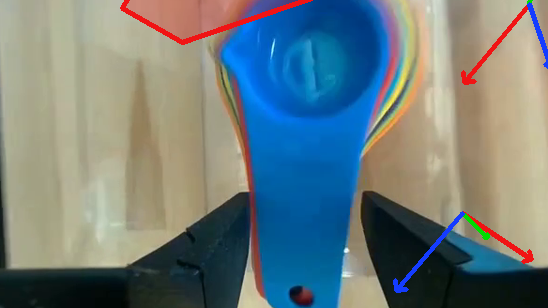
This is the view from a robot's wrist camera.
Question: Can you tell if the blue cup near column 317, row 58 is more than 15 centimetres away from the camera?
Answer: no

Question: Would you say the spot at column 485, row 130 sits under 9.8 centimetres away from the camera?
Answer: no

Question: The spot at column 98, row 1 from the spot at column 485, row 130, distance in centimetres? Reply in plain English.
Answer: About 26.5 centimetres apart.

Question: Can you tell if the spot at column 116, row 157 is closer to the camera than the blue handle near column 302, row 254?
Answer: no

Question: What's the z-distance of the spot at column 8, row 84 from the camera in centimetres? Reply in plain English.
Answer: It's roughly 23.7 centimetres from the lens.

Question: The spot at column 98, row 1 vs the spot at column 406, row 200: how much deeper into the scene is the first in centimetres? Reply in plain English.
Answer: 4.9 centimetres, approximately.

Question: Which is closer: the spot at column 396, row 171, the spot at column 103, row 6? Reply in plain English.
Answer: The spot at column 396, row 171, by the look of it.

